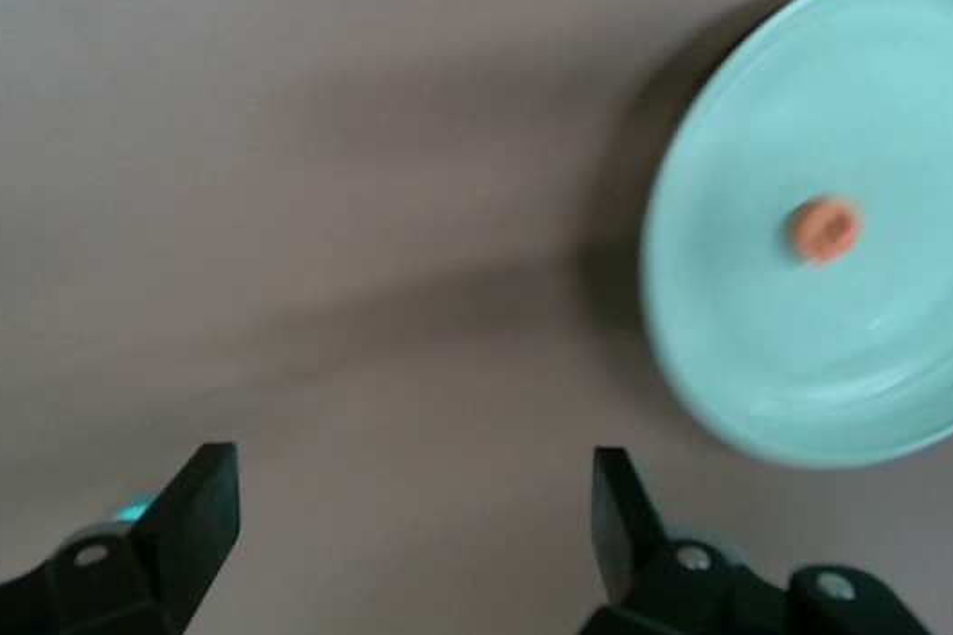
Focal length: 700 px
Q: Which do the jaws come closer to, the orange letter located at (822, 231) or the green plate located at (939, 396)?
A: orange letter
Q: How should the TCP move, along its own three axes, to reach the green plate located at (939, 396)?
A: right 21.4 cm, down 3.2 cm, forward 12.6 cm
